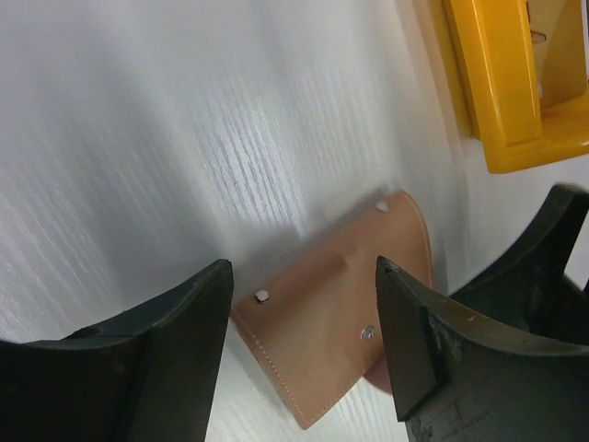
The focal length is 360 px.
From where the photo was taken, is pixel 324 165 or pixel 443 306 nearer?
pixel 443 306

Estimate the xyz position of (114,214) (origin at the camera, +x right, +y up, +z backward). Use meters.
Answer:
(-0.065, 0.003, -0.125)

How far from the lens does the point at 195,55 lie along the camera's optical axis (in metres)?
0.13

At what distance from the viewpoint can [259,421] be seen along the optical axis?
0.17 m

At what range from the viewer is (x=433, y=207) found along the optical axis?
0.21 meters

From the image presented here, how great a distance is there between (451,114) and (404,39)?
5.4cm

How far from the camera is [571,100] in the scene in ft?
0.66

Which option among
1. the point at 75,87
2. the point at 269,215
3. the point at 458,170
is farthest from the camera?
the point at 458,170

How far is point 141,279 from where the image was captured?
5.26 inches

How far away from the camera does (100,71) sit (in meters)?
0.12

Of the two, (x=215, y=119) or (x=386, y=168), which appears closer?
(x=215, y=119)

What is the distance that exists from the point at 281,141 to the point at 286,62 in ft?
0.11

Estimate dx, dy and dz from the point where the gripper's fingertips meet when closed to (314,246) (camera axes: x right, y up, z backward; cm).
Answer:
(0.6, 0.7, -2.4)

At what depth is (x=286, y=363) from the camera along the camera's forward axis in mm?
155

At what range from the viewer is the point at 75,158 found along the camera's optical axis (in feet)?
0.38

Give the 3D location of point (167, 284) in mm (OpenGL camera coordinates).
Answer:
(-51, -25, -139)

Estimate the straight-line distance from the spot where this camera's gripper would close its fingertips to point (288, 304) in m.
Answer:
0.02

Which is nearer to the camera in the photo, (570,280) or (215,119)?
(215,119)

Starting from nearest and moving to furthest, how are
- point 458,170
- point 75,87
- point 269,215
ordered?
point 75,87 → point 269,215 → point 458,170

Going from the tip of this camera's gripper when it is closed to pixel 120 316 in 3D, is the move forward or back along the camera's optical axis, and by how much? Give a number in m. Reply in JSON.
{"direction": "back", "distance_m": 0.062}

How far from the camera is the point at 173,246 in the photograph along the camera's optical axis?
13.8cm

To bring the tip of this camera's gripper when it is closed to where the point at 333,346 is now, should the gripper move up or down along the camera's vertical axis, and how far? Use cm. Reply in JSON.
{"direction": "down", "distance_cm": 3.9}

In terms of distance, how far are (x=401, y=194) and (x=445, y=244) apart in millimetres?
62

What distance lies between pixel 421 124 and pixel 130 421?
0.616 feet

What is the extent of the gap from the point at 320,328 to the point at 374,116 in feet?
0.35

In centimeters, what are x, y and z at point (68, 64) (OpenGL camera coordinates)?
(-7.3, 4.9, -11.2)

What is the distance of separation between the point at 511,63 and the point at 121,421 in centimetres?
20.3
